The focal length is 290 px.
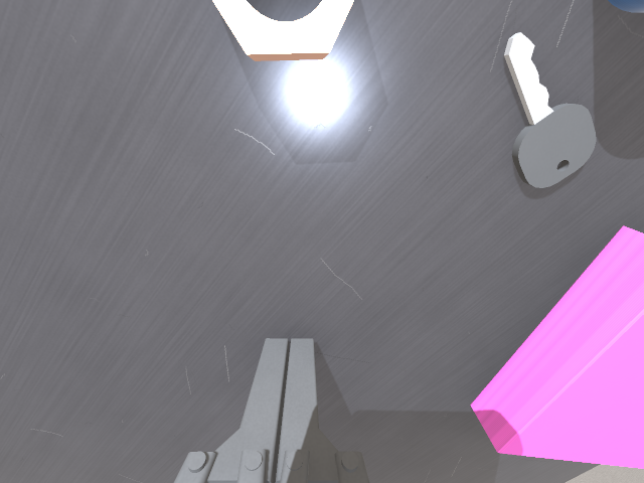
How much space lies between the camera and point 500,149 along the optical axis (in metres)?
0.097

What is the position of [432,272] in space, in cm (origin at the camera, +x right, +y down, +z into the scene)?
(4.4, 1.2, 11.8)

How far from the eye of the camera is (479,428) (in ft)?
0.570

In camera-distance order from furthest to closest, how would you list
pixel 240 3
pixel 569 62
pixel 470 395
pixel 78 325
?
pixel 470 395, pixel 78 325, pixel 569 62, pixel 240 3

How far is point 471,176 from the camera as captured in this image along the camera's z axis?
10.1cm

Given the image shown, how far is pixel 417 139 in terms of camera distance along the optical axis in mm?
93

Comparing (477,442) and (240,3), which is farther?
(477,442)

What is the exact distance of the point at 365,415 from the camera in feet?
0.516

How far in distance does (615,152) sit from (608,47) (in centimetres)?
3.5

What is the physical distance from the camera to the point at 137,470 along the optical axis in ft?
0.528

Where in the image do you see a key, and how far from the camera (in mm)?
(546, 125), 92 mm

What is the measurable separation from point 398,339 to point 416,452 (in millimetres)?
99

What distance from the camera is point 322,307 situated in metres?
0.121

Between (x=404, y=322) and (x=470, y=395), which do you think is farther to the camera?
(x=470, y=395)

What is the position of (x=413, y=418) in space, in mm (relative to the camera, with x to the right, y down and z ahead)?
(51, 98, 163)

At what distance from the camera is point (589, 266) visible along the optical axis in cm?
12.3

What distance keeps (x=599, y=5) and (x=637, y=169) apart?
5.9cm

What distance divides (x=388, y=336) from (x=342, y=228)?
5.9 centimetres
